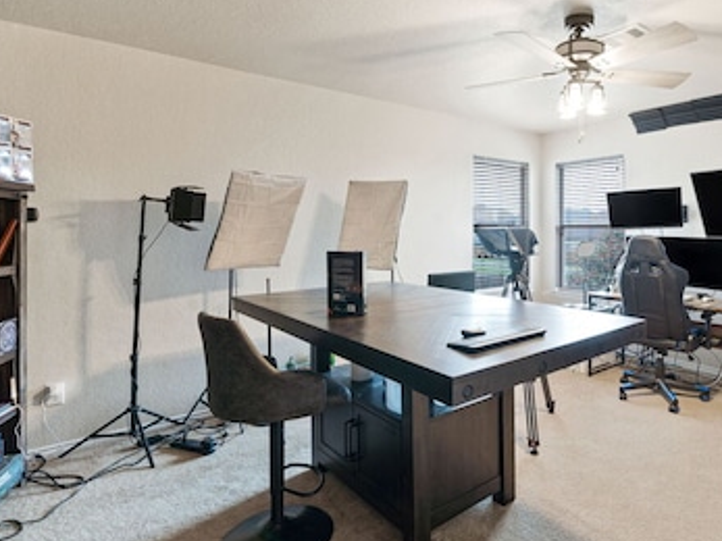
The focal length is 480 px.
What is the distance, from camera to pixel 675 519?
202cm

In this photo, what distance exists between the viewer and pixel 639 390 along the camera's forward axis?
143 inches

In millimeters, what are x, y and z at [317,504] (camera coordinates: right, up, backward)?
(-146, -1099, -2525)

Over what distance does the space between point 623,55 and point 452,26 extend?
37.1 inches

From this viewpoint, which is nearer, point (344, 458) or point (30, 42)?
point (344, 458)

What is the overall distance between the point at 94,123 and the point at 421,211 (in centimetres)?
251

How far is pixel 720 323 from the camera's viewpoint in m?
3.62

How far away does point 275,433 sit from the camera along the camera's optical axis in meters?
2.21

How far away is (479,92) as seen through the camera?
380 cm

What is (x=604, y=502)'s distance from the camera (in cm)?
222

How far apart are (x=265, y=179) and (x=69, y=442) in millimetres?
1910

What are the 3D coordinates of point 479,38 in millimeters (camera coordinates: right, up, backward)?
(724, 1383, -2697)

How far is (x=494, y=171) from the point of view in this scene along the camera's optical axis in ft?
16.9

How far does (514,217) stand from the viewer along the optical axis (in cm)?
535

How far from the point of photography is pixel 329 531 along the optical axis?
7.50 feet

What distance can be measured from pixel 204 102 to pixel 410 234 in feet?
6.47

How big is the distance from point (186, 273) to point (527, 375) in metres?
2.87

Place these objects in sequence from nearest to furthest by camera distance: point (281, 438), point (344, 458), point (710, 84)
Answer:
point (281, 438)
point (344, 458)
point (710, 84)

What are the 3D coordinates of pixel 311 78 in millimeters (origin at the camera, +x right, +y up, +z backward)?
(-311, 1468, -3769)

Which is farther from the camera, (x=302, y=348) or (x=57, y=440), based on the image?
(x=302, y=348)

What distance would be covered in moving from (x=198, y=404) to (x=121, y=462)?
0.64 m

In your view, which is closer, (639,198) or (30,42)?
(30,42)

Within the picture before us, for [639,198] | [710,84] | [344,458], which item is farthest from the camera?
[639,198]
